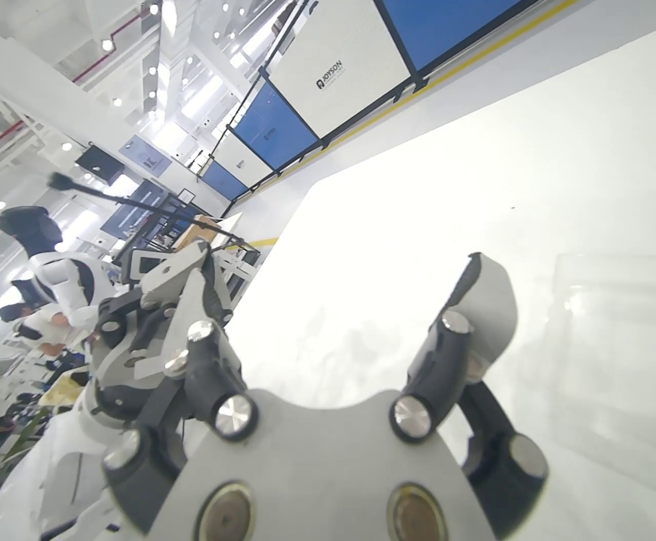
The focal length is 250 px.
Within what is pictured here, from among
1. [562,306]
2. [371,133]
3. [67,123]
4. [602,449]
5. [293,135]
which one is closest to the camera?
[602,449]

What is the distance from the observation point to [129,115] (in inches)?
168.82

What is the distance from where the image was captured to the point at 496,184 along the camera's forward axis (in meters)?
0.28

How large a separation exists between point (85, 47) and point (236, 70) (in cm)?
232.1

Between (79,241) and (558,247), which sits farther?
(79,241)

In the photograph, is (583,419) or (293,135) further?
(293,135)

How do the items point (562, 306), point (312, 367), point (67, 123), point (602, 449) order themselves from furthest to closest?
point (67, 123) > point (312, 367) > point (562, 306) > point (602, 449)

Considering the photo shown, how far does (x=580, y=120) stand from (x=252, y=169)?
426.9 centimetres

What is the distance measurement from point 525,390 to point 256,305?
1.590 feet

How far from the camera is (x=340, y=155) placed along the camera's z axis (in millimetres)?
2393

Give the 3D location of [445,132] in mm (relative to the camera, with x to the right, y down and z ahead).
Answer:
(199, -222, 404)

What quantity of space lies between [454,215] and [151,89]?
626.4 centimetres

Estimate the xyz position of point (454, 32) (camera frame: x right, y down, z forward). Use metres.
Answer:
(0.894, -1.651, 1.678)

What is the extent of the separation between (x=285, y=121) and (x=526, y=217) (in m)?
3.22

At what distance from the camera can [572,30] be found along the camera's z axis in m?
1.18

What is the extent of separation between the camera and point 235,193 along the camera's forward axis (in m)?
4.69

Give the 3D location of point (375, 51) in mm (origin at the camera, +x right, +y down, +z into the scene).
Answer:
(367, -1754, 1944)

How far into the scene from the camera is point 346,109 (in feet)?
8.04

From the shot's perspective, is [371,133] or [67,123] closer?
[371,133]

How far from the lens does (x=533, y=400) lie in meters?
0.16

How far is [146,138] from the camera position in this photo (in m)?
4.17

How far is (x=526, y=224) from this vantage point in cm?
22.9

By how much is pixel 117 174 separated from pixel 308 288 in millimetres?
5484
